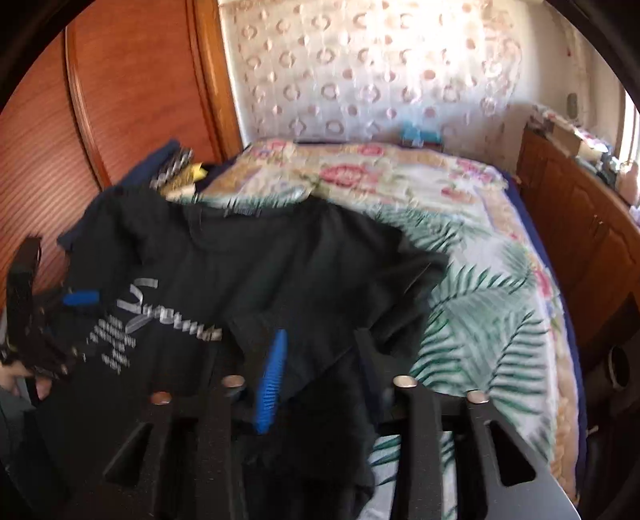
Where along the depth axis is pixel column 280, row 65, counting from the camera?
1.44m
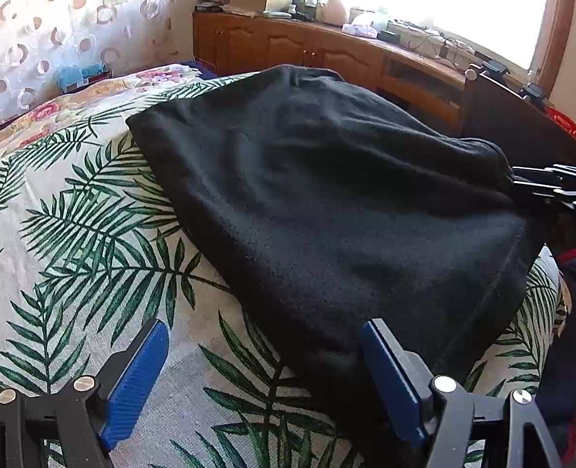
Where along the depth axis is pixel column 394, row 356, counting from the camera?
0.09m
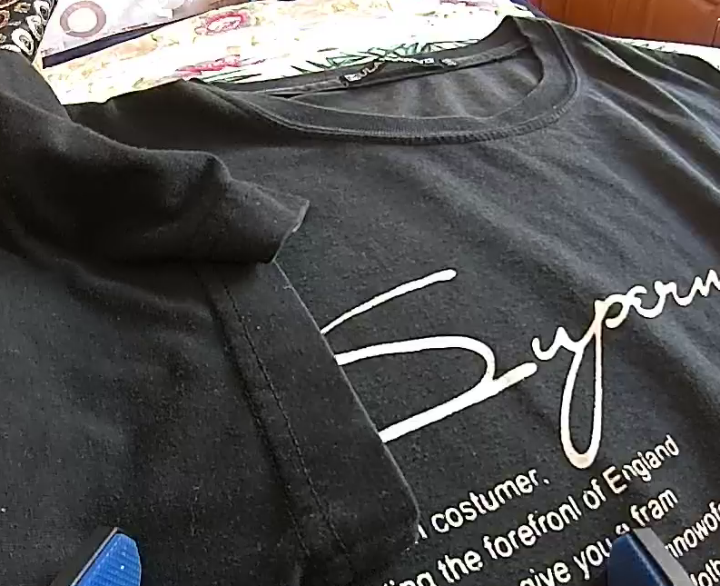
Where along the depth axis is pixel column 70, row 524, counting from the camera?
0.10m
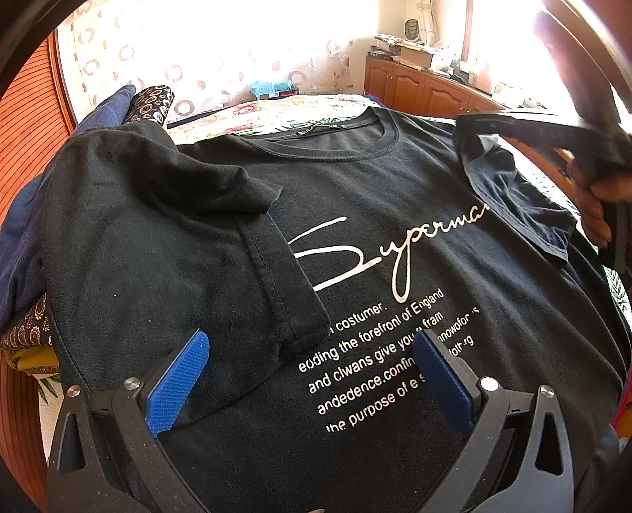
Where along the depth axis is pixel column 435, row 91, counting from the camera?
1.06m
